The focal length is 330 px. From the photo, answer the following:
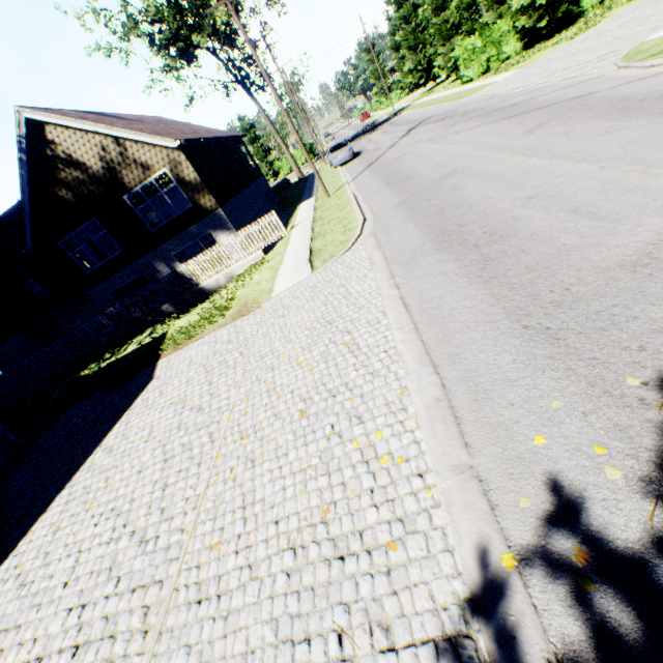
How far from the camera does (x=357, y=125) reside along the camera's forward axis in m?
71.4

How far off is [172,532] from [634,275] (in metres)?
6.62

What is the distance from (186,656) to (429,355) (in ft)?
13.3

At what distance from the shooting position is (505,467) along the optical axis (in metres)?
2.95

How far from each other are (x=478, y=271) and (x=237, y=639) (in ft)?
18.4

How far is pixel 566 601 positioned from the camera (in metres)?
2.14

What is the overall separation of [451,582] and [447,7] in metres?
46.7

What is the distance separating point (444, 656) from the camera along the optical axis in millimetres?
2215

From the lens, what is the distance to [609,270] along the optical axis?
4152 mm

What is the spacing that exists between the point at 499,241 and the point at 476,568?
17.1 feet

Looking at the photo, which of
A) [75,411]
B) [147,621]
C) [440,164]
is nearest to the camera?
[147,621]

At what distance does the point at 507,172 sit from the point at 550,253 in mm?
4552

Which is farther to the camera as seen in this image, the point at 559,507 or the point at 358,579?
the point at 358,579

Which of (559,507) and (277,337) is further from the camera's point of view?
(277,337)

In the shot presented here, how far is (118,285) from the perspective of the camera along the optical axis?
19.8m

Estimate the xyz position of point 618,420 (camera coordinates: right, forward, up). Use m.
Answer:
(2.43, 2.80, -0.75)

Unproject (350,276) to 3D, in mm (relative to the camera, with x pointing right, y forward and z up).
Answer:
(469, 8109, 1356)

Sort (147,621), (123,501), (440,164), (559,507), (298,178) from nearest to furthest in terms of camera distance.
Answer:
1. (559,507)
2. (147,621)
3. (123,501)
4. (440,164)
5. (298,178)

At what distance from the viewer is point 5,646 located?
169 inches

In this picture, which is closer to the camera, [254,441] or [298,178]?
[254,441]

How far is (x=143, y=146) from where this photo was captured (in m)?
16.1

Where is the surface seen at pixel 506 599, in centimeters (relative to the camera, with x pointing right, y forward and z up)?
(120, 229, -185)

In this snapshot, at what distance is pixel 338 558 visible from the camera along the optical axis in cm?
302
